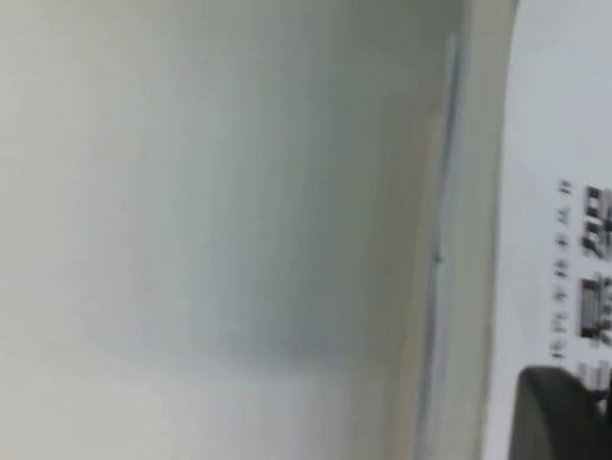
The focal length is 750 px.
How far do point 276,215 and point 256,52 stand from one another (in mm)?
59

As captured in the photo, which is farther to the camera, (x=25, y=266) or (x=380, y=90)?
(x=380, y=90)

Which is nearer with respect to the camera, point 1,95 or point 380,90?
point 1,95

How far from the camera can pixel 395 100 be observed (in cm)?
31.0

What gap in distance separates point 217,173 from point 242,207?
0.015m

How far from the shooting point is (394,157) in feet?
1.007

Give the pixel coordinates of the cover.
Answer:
(598,109)

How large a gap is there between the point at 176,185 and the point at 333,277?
0.238ft

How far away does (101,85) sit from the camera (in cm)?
23.4

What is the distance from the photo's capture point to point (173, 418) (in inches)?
9.44

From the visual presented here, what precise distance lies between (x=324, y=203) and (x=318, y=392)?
2.75 inches

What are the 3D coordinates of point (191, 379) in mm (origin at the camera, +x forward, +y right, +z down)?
(244, -37, 49)

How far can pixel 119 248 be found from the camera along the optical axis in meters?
0.232

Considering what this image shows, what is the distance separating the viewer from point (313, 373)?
275 mm

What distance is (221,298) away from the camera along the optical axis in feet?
0.829

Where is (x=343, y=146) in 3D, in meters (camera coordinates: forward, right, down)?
(0.291, 0.014, -0.032)

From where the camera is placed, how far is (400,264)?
1.002ft
